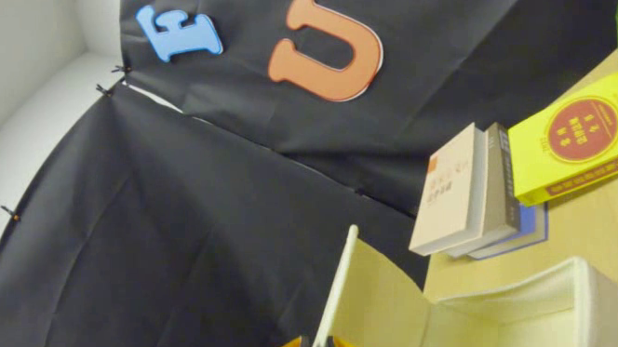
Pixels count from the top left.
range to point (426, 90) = 73 cm
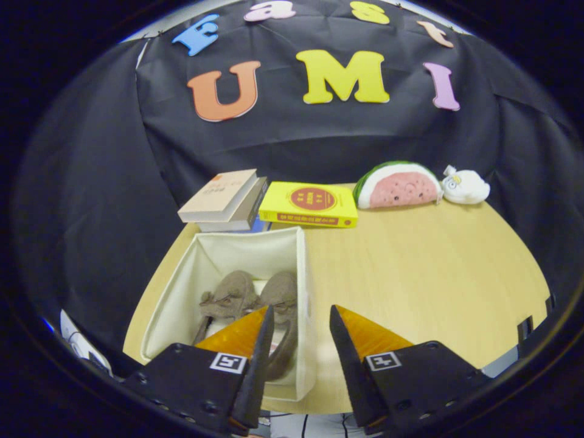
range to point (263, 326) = 11 cm
